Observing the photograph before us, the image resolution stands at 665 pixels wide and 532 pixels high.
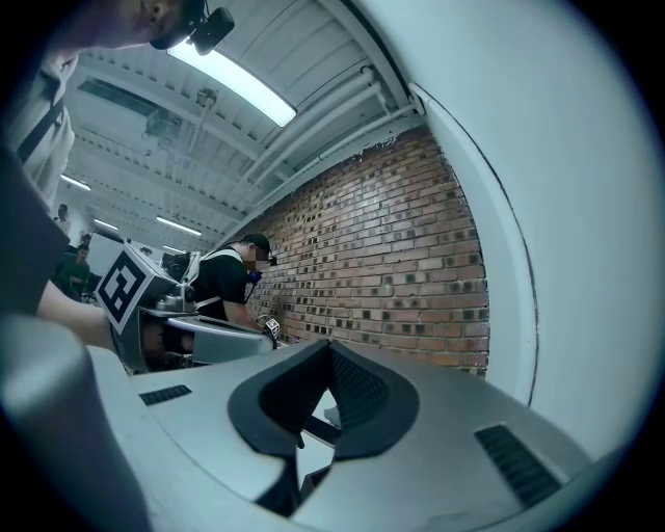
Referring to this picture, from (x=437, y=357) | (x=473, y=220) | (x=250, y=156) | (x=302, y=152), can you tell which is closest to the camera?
(x=437, y=357)

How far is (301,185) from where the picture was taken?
69.90 inches

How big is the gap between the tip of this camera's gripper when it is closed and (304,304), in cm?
107.5

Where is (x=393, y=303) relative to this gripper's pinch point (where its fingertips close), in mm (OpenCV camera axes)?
(312, 148, 650)

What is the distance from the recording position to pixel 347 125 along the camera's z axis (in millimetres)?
1461

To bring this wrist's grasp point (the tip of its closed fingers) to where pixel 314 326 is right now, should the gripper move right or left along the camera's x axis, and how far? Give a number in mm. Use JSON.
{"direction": "left", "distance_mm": 120}

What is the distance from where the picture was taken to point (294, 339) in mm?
1095

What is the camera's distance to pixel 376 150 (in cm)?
117.1

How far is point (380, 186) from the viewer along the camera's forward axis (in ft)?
3.367

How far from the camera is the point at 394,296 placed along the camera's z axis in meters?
0.763

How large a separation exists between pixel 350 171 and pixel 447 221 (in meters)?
0.947

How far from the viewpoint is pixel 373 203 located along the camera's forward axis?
40.29 inches

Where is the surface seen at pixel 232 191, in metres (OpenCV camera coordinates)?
(-1.957, -1.415, 2.582)

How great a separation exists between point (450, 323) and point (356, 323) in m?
0.472

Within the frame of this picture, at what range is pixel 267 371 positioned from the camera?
0.064 m

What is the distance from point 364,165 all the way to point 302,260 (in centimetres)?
96.7

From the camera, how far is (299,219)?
1.535 metres

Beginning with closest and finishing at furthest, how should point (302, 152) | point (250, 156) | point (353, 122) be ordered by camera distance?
point (353, 122) < point (250, 156) < point (302, 152)

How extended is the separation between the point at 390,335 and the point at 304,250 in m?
0.927

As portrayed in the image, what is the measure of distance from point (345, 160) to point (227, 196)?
2.644m

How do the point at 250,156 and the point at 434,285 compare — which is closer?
the point at 434,285

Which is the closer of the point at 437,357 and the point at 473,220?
the point at 437,357

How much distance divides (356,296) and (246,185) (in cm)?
223.0

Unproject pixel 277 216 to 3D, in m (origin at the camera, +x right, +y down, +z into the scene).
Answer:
(-0.707, -0.615, 1.905)

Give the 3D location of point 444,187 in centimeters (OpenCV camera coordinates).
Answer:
(64.3, -44.7, 74.5)

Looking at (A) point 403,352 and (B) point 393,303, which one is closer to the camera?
(A) point 403,352

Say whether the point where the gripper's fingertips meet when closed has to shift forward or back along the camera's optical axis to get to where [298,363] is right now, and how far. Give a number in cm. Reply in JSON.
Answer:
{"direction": "back", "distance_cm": 2.9}
